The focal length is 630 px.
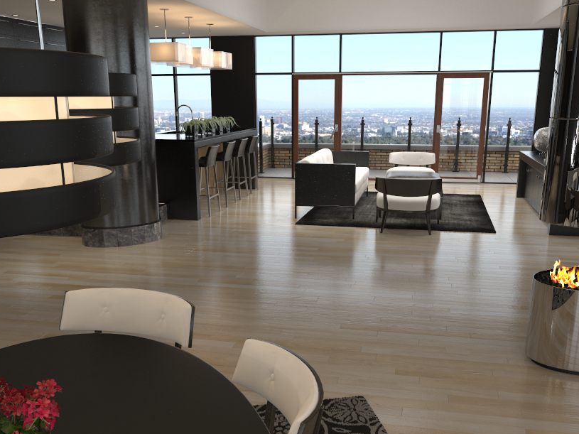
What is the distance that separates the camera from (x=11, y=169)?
97cm

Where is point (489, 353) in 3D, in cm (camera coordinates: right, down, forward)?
(129, 88, 401)

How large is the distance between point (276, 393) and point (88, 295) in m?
1.11

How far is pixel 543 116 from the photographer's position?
1154 cm

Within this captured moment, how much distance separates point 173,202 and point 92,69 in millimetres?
7558

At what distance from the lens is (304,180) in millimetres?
8453

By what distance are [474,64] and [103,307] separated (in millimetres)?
10444

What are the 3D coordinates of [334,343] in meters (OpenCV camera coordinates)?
(0.31, 0.85, 4.18)

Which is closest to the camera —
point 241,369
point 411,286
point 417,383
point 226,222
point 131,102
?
point 241,369

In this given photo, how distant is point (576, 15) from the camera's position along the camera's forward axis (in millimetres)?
3429

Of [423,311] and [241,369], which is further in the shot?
[423,311]

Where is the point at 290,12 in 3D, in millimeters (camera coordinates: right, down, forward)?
(12, -3666, 11648)

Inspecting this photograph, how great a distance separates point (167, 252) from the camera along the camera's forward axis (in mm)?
6699

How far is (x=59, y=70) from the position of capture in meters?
0.94

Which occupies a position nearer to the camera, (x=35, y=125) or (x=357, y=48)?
(x=35, y=125)

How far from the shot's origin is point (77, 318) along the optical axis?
2672 mm

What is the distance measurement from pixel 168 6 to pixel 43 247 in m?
3.56

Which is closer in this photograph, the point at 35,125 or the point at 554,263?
the point at 35,125

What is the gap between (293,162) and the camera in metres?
12.7

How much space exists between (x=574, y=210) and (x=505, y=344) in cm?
110

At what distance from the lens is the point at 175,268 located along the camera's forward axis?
6.08m

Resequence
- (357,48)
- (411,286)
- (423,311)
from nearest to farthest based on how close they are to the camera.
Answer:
(423,311)
(411,286)
(357,48)

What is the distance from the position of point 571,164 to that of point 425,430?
1.68 meters
